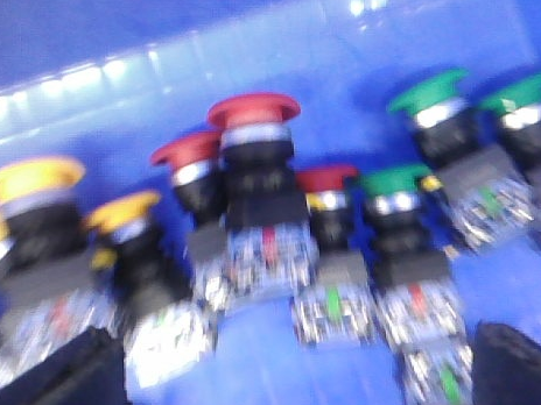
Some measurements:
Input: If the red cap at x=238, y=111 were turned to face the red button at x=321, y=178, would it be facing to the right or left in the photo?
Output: Right.
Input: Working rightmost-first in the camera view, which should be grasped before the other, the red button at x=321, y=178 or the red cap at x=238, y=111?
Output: The red button.
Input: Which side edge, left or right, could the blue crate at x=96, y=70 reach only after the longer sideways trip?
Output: Right.
